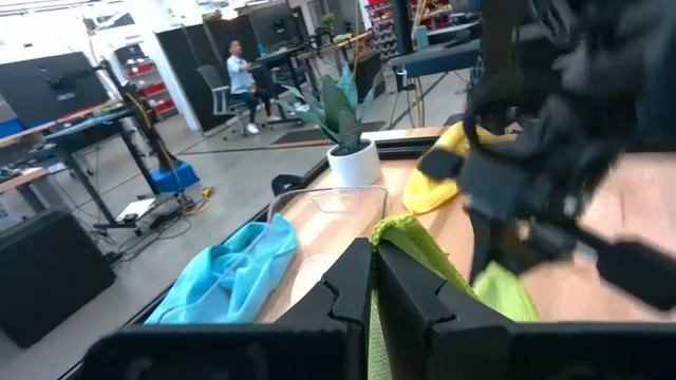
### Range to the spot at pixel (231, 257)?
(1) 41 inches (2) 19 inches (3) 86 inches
(2)

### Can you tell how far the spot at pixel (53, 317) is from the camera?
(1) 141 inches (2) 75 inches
(2)

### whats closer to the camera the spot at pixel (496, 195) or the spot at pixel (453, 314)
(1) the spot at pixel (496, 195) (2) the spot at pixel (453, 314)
(2)

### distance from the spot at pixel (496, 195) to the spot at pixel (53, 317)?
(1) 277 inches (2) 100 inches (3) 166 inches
(2)

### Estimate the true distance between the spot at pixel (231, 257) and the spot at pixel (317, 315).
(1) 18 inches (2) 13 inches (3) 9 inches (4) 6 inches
(1)

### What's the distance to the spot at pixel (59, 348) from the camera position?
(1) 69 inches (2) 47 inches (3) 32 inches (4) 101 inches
(1)

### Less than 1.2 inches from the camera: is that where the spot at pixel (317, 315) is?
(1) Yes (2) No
(2)

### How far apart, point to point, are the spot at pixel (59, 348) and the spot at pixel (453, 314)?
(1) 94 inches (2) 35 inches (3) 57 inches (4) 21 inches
(1)

